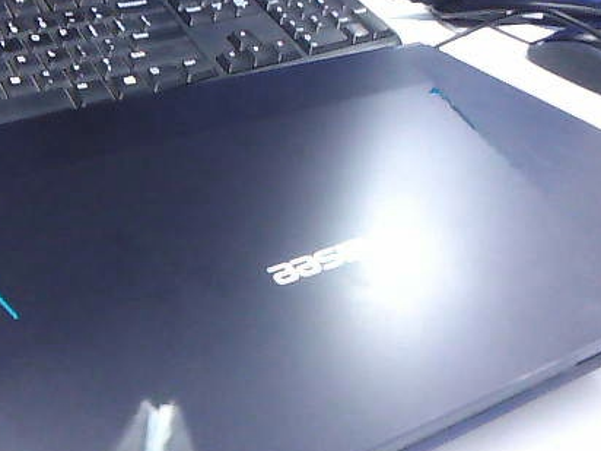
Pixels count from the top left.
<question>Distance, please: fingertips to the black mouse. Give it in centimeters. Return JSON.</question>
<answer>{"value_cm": 42.6}</answer>
